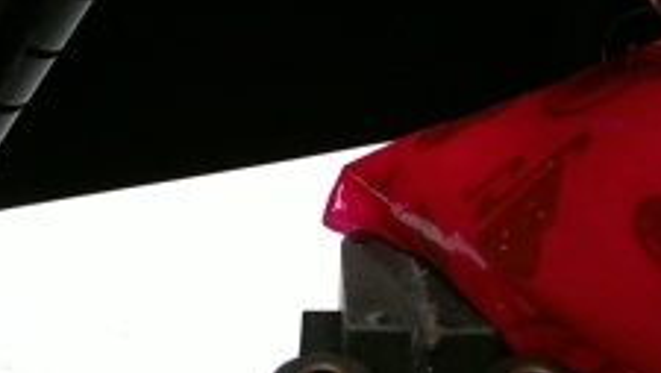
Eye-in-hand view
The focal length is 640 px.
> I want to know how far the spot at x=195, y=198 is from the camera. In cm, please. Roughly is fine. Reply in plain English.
The spot at x=195, y=198 has a depth from the camera of 41 centimetres.
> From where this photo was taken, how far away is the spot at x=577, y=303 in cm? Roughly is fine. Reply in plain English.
From where the picture was taken, the spot at x=577, y=303 is about 7 centimetres away.
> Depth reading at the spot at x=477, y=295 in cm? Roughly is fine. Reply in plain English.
The camera is separated from the spot at x=477, y=295 by 8 centimetres.
